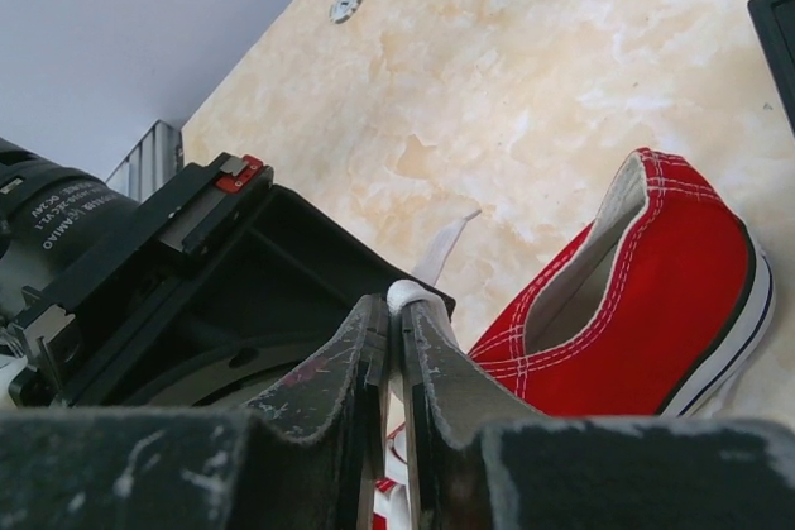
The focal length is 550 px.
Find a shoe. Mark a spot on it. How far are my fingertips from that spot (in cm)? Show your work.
Where the fingertips would meet: pixel (392, 305), depth ≈ 14.9 cm
Shoe: pixel (632, 328), depth ≈ 18.3 cm
Ahead = object depth − fingertip depth = 18.3 − 14.9 = 3.4 cm
Right of the fingertips ≈ 8.0 cm
Down from the fingertips ≈ 1.2 cm
Distance = √(ahead² + right² + down²) = √(3.4² + 8.0² + 1.2²) = 8.8 cm
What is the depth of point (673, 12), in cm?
28.3
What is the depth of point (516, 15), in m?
0.358
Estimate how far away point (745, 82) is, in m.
0.245
